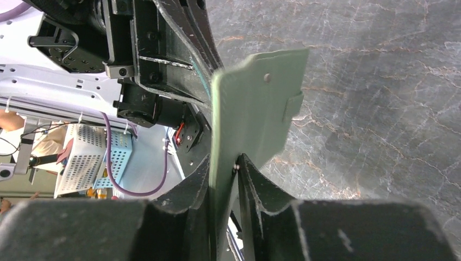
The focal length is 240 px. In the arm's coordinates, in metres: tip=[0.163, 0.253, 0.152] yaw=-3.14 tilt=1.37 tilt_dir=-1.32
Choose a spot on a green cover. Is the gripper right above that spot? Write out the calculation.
Green cover: pixel (256, 94)
Where the gripper would land: (340, 180)
Offset right in the image ~ 0.033 m, ignoring height (the point only appears left of the landing spot because of the viewpoint)
Offset up in the image ~ 0.029 m
Image right, in the arm's axes = (cos(yaw), sin(yaw)) = (cos(-3.14), sin(-3.14)) = (-1.000, -0.002)
Image up, in the arm's axes = (-sin(yaw), cos(yaw)) = (0.002, -1.000)
Move = offset right * image right + offset up * image up = 0.033 * (-1.000, -0.002) + 0.029 * (0.002, -1.000) = (-0.033, -0.029) m
New position = tip + move = (0.163, 0.253) + (-0.033, -0.029) = (0.130, 0.224) m
Distance to move = sqrt((-0.033)**2 + (-0.029)**2) = 0.044 m
Lined up (within 0.02 m)? 0.044 >= 0.02, so no
